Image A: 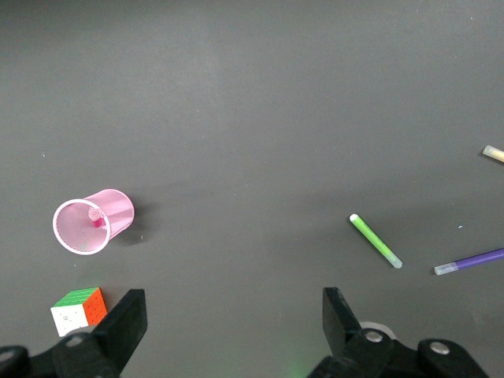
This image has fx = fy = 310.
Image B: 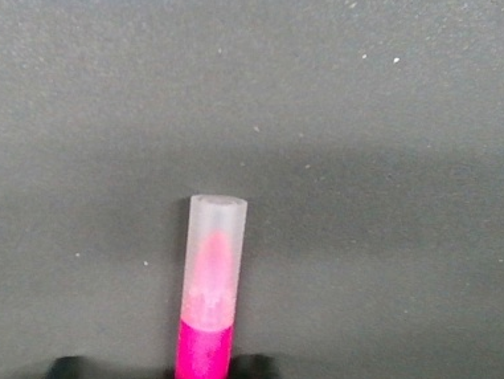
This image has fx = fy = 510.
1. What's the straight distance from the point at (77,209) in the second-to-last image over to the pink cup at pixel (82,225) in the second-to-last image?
3.9 cm
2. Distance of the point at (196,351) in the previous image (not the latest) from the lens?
61.8 cm
